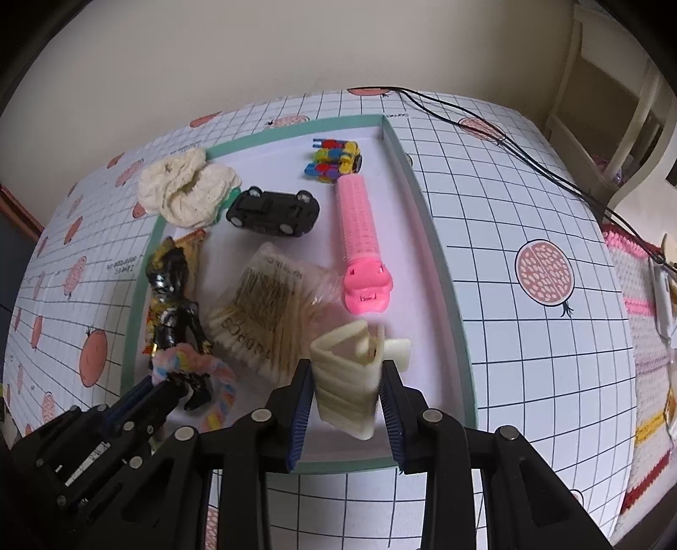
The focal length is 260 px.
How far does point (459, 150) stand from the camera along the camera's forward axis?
0.23 metres

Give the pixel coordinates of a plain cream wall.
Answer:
(296, 42)

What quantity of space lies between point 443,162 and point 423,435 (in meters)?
0.25

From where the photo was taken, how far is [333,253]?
0.19 m

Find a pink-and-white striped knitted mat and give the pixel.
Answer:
[648,360]

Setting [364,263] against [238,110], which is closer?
[364,263]

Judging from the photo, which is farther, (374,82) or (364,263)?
(374,82)

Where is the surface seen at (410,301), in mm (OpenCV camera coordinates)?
(45, 1, 169)

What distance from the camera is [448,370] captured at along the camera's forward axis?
14.5 cm

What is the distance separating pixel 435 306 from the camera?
162 mm

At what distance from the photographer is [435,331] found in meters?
0.16

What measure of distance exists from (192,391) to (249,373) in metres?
0.04

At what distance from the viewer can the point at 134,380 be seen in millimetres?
145

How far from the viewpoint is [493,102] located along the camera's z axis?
0.31 metres

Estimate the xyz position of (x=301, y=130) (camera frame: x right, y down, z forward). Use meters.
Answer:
(-0.044, -0.179, 0.232)

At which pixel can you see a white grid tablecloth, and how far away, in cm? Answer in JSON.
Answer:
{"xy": [508, 203], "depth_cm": 19.8}

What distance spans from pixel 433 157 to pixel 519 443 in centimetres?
26.0

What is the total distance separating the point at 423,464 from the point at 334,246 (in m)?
0.16

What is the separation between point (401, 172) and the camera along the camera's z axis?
20.1 centimetres
